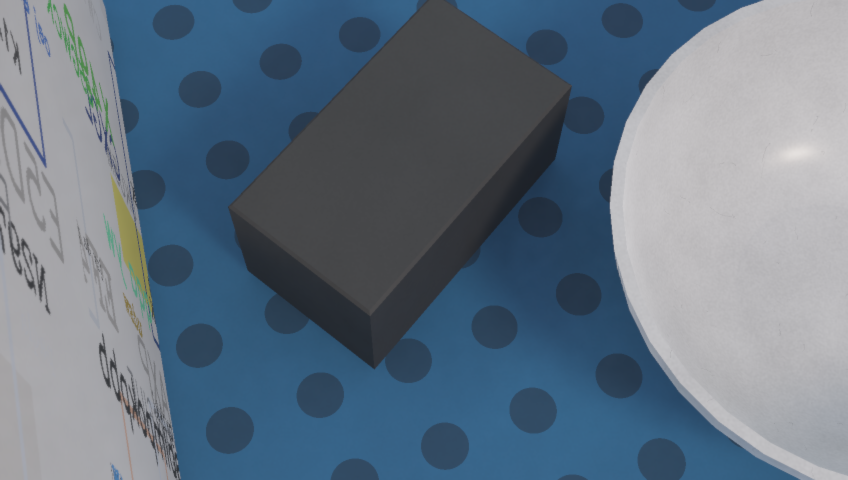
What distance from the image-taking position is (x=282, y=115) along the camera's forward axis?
36.0 centimetres

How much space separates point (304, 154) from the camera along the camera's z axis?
1.010 ft

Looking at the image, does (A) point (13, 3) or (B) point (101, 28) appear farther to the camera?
(B) point (101, 28)

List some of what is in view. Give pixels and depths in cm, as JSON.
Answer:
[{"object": "box", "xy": [401, 178], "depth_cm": 30.5}]

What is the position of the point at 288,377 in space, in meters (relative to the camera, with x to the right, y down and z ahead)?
(-0.035, 0.036, 0.328)

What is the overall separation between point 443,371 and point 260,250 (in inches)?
2.29

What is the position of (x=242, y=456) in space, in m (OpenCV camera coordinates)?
(-0.046, 0.055, 0.320)

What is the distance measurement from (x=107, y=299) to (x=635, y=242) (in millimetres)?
130

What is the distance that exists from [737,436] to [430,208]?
0.088m

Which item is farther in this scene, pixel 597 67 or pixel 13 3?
pixel 597 67

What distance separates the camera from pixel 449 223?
0.301 m

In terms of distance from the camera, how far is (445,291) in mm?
339

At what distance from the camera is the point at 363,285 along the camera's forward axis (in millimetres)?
294

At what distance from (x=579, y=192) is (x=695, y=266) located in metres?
0.039

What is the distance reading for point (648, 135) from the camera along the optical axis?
315mm

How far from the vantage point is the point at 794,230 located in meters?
0.342

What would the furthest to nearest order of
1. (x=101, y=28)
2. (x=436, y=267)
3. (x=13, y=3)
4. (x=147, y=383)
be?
(x=101, y=28)
(x=436, y=267)
(x=147, y=383)
(x=13, y=3)

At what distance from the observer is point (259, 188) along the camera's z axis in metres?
0.304
